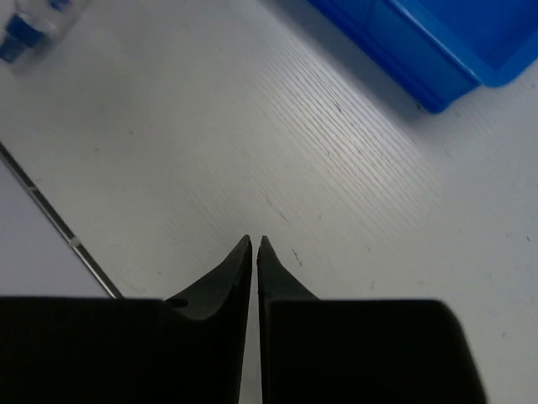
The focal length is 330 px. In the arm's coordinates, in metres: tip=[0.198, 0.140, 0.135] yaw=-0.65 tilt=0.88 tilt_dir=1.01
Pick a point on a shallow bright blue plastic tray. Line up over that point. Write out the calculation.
Shallow bright blue plastic tray: pixel (443, 48)
Spot straight below the gripper: (278, 224)
Gap right in the image ≈ 0.095 m
Gap up in the image ≈ 0.103 m
Image right, in the arm's axes = (cos(yaw), sin(yaw)) = (cos(-0.65), sin(-0.65)) = (0.796, -0.605)
Image up, in the arm's axes = (-sin(yaw), cos(yaw)) = (0.605, 0.796)
Move = gap right × image right + gap up × image up = 0.095 × (0.796, -0.605) + 0.103 × (0.605, 0.796) = (0.138, 0.025) m
Goal = tip + move = (0.198, 0.140) + (0.138, 0.025) = (0.336, 0.165) m
Length of the move = √(0.138² + 0.025²) = 0.140 m
Lined up before the move (within 0.02 m)? 0.140 ≥ 0.02, so no
